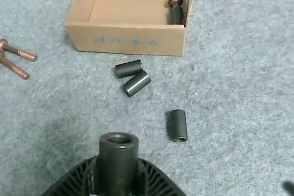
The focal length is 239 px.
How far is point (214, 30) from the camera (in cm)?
32.3
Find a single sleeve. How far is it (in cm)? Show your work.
Pixel: (177, 125)
Edges: (176, 110), (178, 142)
Span in pixels = √((178 - 176)² + (142 - 110)²) = 32 px
True span ≈ 3.6 cm
Depth = focal length · true span / span in pixels = 239 · 3.6 / 32 = 26.9 cm
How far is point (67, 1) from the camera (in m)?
0.401
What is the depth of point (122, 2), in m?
0.374
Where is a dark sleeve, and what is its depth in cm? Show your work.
Pixel: (118, 151)
Edges: (92, 169), (137, 175)
Span in pixels = √((137 - 92)² + (175 - 169)²) = 45 px
True span ≈ 2.2 cm
Depth = focal length · true span / span in pixels = 239 · 2.2 / 45 = 11.7 cm
